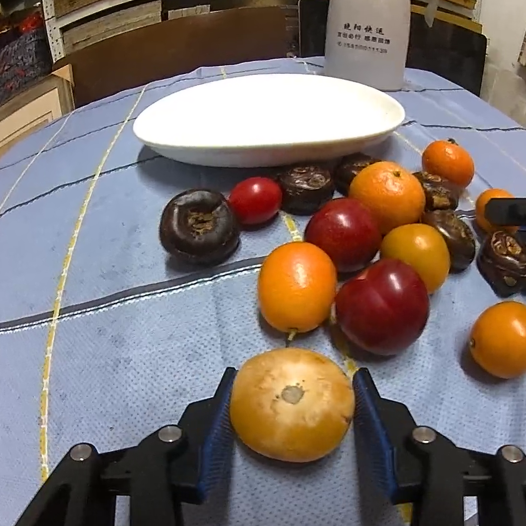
- If the tan-orange round fruit located at <506, 336> were pushed a little toward the right edge of the frame, would it get farther from the centre? Format: JSON
- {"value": "yes"}
- Sweeping your gaze from the left side of the picture, which of the orange located at <296, 286> or the tan-orange round fruit located at <506, 336> would you notice later? Format: JSON
- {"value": "the tan-orange round fruit"}
